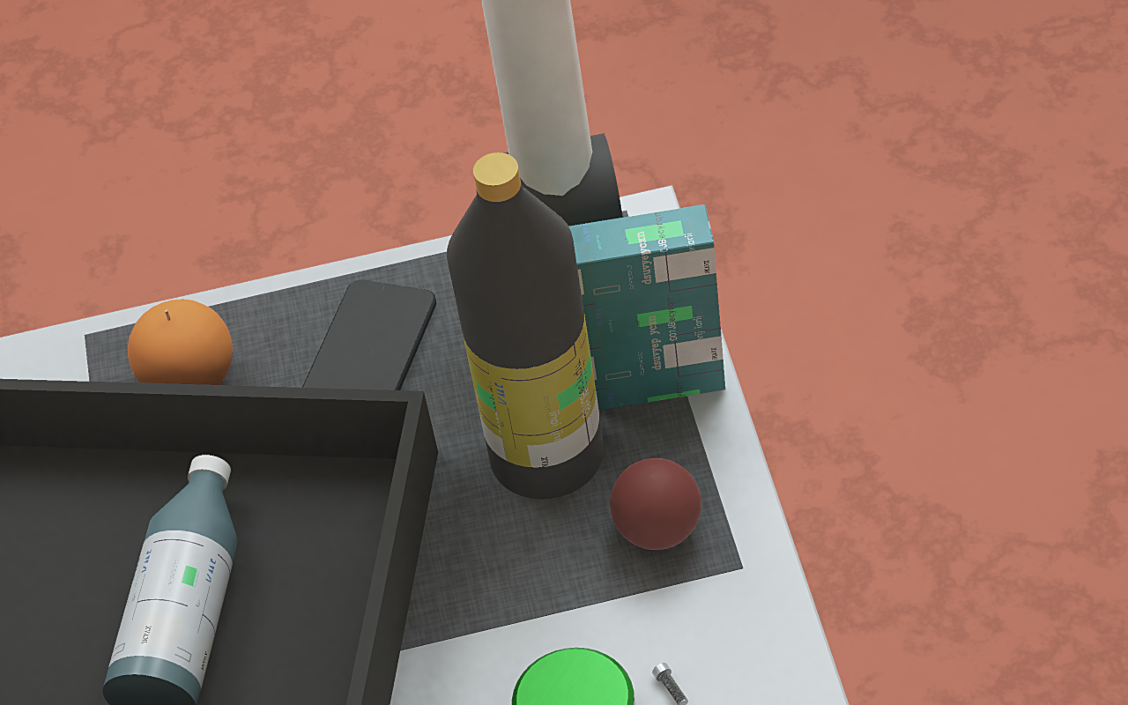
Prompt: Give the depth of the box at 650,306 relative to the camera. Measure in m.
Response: ~1.73 metres

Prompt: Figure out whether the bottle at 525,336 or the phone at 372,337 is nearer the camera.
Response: The bottle

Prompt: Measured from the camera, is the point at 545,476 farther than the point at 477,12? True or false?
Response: False

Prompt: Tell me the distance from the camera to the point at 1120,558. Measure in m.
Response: ~2.51 metres

